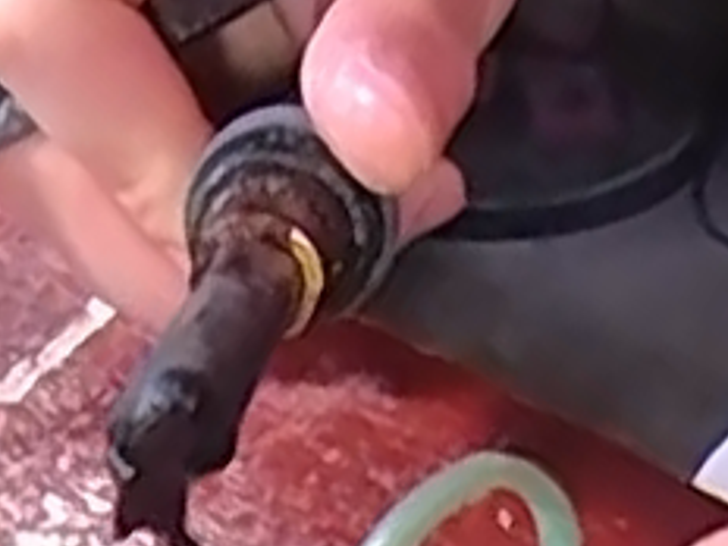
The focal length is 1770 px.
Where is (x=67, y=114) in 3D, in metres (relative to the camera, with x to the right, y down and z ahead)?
(-0.032, -0.017, 0.191)

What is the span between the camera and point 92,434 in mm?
215

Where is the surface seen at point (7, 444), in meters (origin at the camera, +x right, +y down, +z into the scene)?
(-0.043, 0.021, 0.214)

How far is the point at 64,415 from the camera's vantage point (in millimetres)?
217

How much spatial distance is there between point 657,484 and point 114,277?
0.068 meters

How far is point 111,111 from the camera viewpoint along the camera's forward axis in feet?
0.624

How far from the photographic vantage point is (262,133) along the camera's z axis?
185 millimetres

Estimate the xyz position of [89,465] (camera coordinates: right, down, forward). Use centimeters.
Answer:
(-3.3, 2.3, 21.1)

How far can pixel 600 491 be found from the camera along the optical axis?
0.205 meters

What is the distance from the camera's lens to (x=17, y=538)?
20.2 centimetres

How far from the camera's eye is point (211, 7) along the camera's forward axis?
20.6cm

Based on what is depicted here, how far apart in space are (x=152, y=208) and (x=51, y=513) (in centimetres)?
3.7

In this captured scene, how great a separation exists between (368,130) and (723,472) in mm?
280

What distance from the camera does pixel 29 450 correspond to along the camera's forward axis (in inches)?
8.39

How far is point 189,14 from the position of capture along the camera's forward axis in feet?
0.674
